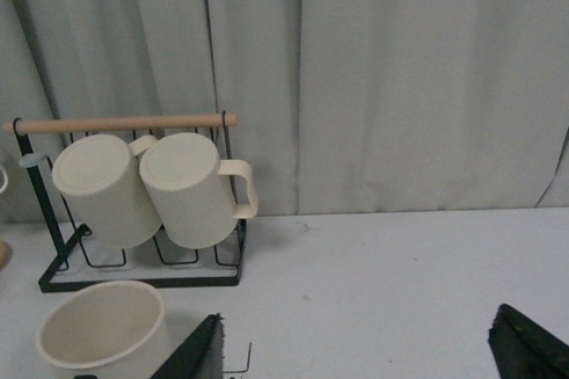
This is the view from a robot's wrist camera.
To grasp the cup located at column 184, row 174, what opening width is needed? 3.8 in.
camera to the cup located at column 184, row 174 distance pls 16.6 in.
